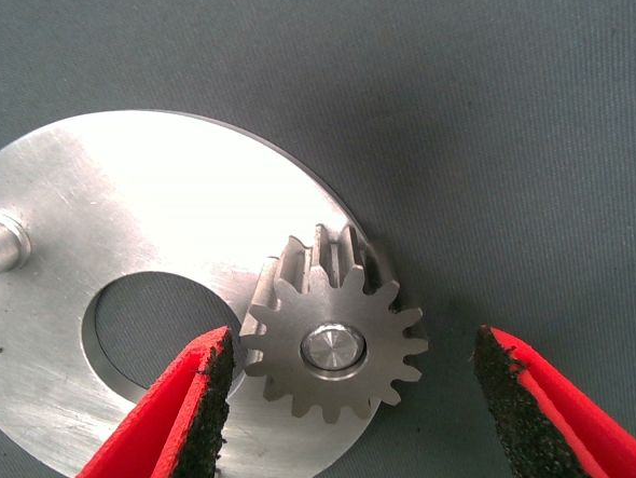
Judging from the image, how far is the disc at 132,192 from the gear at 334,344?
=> 0.062 meters
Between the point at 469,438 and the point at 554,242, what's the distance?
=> 0.071 meters
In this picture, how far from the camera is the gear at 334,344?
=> 0.090 meters
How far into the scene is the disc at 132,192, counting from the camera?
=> 0.104 meters
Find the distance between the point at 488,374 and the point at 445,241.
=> 0.037 meters
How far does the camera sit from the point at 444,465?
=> 0.140 meters
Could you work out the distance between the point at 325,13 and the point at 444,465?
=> 0.143 meters
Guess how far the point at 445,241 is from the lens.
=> 0.113 meters
